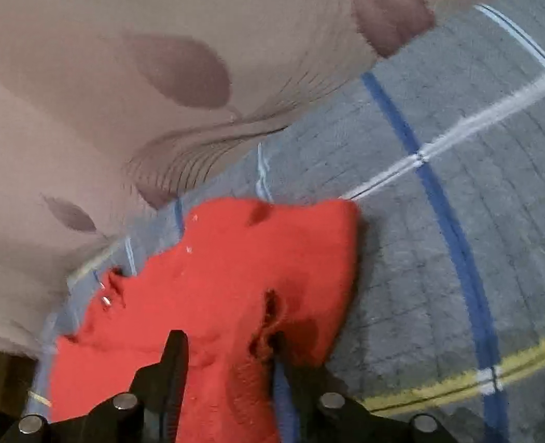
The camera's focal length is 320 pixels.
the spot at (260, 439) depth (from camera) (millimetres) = 106
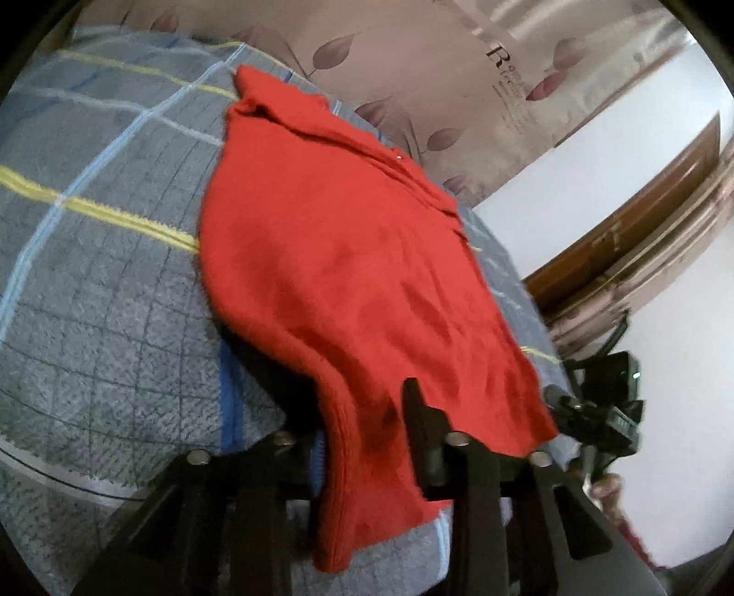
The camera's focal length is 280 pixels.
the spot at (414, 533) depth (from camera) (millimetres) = 103
